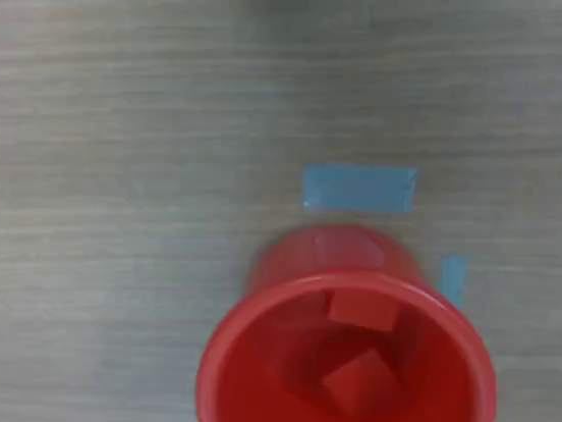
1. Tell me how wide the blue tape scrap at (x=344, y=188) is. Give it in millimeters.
18 millimeters
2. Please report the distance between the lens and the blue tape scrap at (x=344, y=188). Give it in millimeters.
248 millimeters
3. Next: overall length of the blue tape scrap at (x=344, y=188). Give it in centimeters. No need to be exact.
4 centimeters
